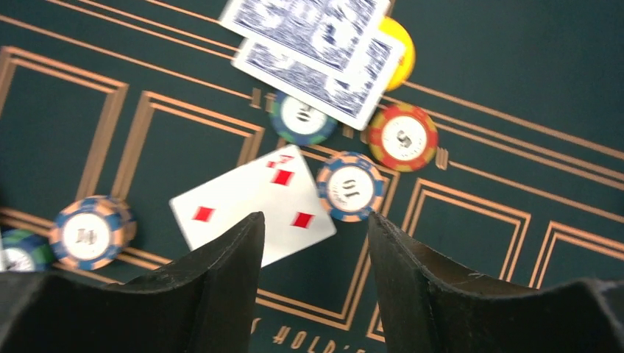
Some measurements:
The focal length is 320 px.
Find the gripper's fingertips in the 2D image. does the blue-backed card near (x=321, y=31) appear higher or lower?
higher
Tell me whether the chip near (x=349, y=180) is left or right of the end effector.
right
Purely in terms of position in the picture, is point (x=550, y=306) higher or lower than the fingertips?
lower
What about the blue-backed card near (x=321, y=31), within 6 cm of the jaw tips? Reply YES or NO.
NO
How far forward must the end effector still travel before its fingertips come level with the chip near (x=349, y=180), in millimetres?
51 mm
